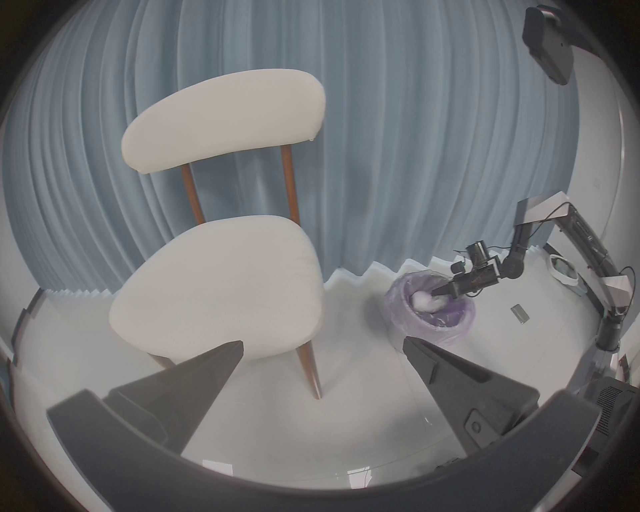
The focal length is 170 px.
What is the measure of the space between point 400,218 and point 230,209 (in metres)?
0.691

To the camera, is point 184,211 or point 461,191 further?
point 461,191

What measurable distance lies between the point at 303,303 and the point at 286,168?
0.366m

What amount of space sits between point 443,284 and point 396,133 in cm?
57.0

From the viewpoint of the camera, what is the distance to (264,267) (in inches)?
10.68

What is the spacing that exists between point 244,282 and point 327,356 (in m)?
0.461

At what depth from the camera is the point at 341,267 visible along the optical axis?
0.872 m

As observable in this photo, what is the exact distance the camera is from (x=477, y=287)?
0.361 m

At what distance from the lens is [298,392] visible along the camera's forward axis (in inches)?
17.89

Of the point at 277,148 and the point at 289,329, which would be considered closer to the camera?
the point at 289,329

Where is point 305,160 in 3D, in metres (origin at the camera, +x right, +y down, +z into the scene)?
(-0.049, -0.311, 0.518)

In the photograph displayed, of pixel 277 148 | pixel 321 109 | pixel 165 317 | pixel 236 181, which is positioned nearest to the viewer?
pixel 165 317

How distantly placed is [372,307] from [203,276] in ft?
2.160

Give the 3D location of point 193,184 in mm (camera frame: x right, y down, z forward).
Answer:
(-372, -211, 411)

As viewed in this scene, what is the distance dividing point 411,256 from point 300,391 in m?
0.866

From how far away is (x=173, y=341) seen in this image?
0.165 metres

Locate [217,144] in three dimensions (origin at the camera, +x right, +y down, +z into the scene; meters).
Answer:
(-0.253, -0.275, 0.338)

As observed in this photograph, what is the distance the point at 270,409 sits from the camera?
404 millimetres

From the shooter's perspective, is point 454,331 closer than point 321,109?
No

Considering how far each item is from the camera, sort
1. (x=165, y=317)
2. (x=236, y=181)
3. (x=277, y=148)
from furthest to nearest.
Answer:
(x=236, y=181)
(x=277, y=148)
(x=165, y=317)

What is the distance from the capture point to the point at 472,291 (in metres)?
0.377

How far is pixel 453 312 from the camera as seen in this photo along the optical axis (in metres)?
0.421

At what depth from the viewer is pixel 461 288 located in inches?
15.41
